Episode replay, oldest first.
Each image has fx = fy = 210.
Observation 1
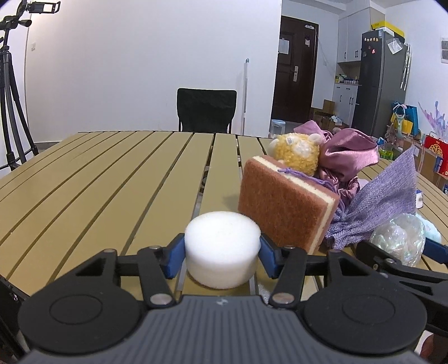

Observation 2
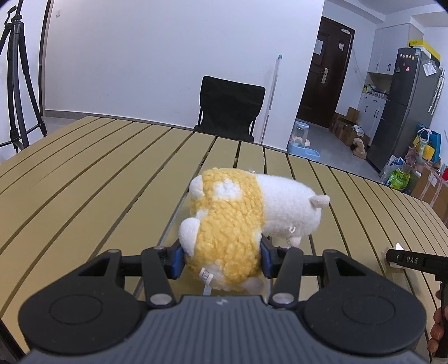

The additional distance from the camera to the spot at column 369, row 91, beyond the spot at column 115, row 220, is 2.69 m.
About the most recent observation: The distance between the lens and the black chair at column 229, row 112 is 1.15 m.
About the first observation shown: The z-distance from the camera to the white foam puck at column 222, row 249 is 0.13 m.
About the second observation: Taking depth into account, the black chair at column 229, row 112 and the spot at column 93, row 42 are 1.63 m apart.
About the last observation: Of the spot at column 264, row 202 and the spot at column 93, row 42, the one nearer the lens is the spot at column 264, row 202.
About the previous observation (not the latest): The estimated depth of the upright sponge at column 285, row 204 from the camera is 0.18 m.
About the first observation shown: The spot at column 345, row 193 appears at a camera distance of 0.20 m.
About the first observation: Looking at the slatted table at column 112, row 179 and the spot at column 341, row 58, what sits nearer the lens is the slatted table at column 112, row 179.
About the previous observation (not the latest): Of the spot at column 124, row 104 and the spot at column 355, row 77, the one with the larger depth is the spot at column 355, row 77.
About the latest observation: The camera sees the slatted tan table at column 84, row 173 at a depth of 0.29 m.
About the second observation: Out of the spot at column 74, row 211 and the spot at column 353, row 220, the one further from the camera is the spot at column 353, row 220.
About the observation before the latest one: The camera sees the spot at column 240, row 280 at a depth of 0.13 m.
